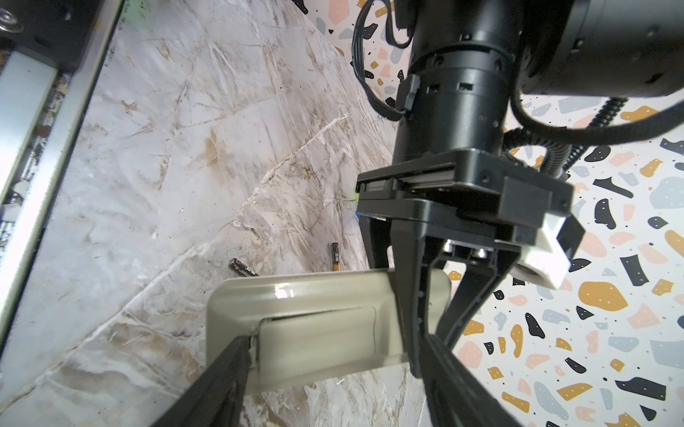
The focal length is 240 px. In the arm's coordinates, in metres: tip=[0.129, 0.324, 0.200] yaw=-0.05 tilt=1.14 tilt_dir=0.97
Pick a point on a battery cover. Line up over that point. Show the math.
Battery cover: pixel (318, 335)
Where the gripper would land: (296, 345)
Error right in the image ≈ 0.009 m
Error up in the image ≈ 0.004 m
Image right, in the arm's axes = (cos(yaw), sin(yaw)) = (cos(-0.05), sin(-0.05)) = (0.999, -0.050)
Image up, in the arm's axes = (-sin(yaw), cos(yaw)) = (0.050, 0.999)
Move = error right × image right + error up × image up = 0.009 × (0.999, -0.050) + 0.004 × (0.050, 0.999) = (0.009, 0.004) m
Target = tip + move = (0.129, 0.324) + (0.009, 0.004) = (0.138, 0.328) m
Distance to move = √(0.009² + 0.004²) = 0.010 m
Lined up before moving (within 0.02 m)? 0.010 < 0.02, so yes
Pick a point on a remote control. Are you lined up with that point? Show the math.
Remote control: pixel (296, 294)
Where the gripper would land: (296, 345)
Error right in the image ≈ -0.005 m
Error up in the image ≈ 0.021 m
Image right, in the arm's axes = (cos(yaw), sin(yaw)) = (cos(-0.05), sin(-0.05)) = (0.999, -0.050)
Image up, in the arm's axes = (-sin(yaw), cos(yaw)) = (0.050, 0.999)
Move = error right × image right + error up × image up = -0.005 × (0.999, -0.050) + 0.021 × (0.050, 0.999) = (-0.004, 0.021) m
Target = tip + move = (0.129, 0.324) + (-0.004, 0.021) = (0.125, 0.345) m
Distance to move = √((-0.004)² + 0.021²) = 0.021 m
Lined up (within 0.02 m)? 0.021 ≥ 0.02, so no
